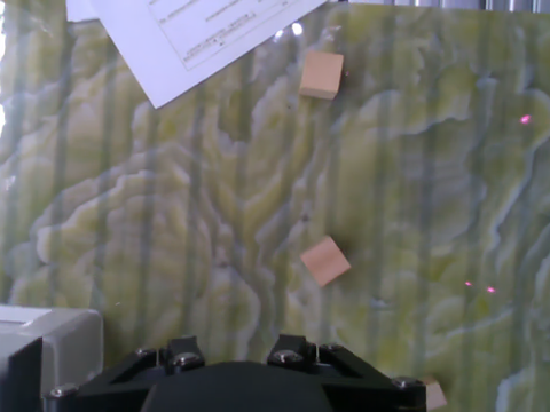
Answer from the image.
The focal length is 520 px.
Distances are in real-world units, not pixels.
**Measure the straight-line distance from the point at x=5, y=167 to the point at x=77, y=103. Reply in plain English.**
It comes to 8.5 centimeters.

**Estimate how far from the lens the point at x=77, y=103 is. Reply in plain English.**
The depth is 44.2 centimeters.

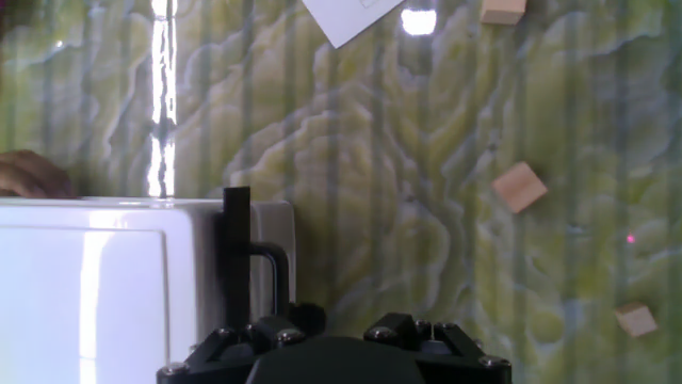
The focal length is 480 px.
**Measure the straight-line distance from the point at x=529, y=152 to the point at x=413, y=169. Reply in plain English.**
It comes to 9.5 centimeters.

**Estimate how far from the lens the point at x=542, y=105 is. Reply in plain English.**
The depth is 40.1 centimeters.

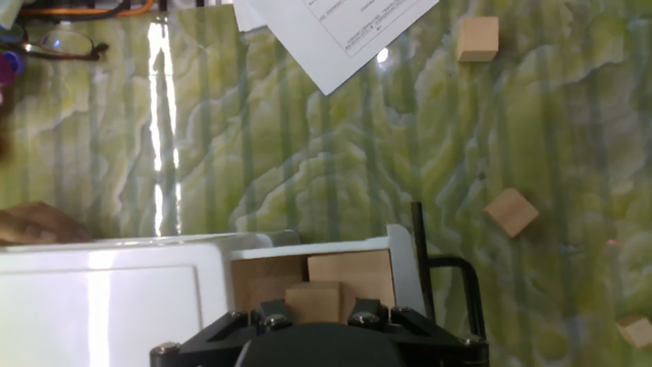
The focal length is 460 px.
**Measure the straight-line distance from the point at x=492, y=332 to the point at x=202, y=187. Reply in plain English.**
It comes to 29.7 centimeters.

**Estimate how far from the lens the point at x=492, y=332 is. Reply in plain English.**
The depth is 40.2 centimeters.

